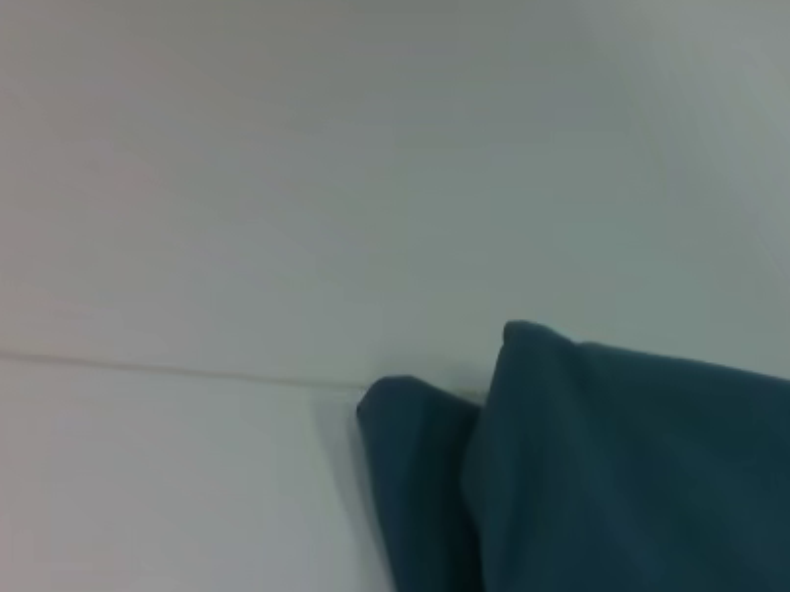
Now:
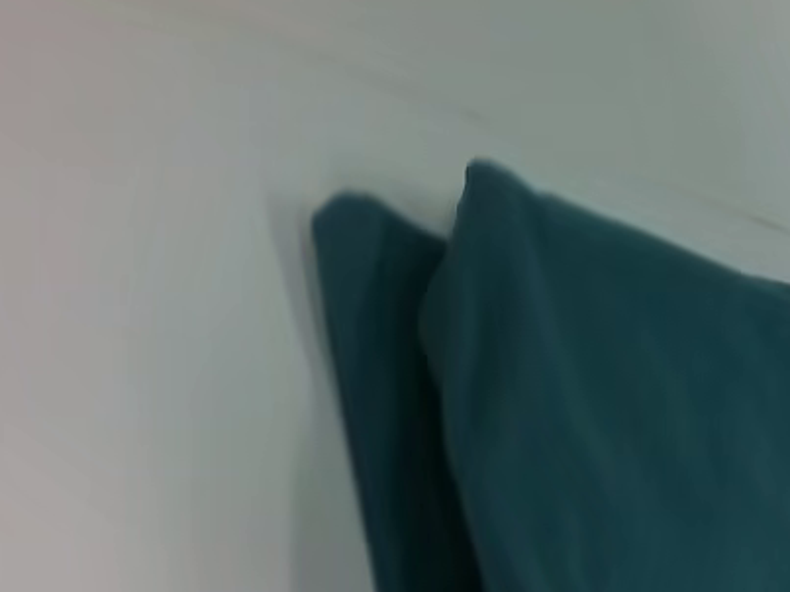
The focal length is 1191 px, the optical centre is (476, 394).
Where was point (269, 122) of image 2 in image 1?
[289, 496]
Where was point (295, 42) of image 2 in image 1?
[312, 391]
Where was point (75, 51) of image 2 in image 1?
[54, 481]
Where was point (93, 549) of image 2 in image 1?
out of view
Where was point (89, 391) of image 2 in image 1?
out of view
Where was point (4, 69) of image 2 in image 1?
out of view
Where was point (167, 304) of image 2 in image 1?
out of view
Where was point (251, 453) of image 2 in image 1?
out of view
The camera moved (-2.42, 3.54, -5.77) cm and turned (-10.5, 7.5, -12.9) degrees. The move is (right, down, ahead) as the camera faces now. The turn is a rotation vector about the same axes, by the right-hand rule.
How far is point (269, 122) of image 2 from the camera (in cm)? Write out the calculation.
In image 1: (289, 496)
Lens distortion: small
Corrected for the turn = (289, 496) rotated by (10.5, -7.5, 12.9) degrees = (131, 214)
Disparity in x = 131 - 269 = -138 px
Pixels from centre = 131 - 476 = -345 px
Depth = (focal length × move right - pixels from centre × move ahead) / disparity = (1191 × (-2.42) - (-345) × (-5.77)) / (-138) = (-2882.22 - 1990.65) / (-138) = -4872.87 / (-138) = 35.3 cm
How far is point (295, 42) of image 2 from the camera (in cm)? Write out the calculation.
In image 1: (312, 391)
Lens distortion: small
Corrected for the turn = (312, 391) rotated by (10.5, -7.5, 12.9) degrees = (175, 112)
Disparity in x = 175 - 295 = -120 px
Pixels from centre = 175 - 476 = -301 px
Depth = (focal length × move right - pixels from centre × move ahead) / disparity = (1191 × (-2.42) - (-301) × (-5.77)) / (-120) = (-2882.22 - 1736.77) / (-120) = -4618.99 / (-120) = 38.5 cm
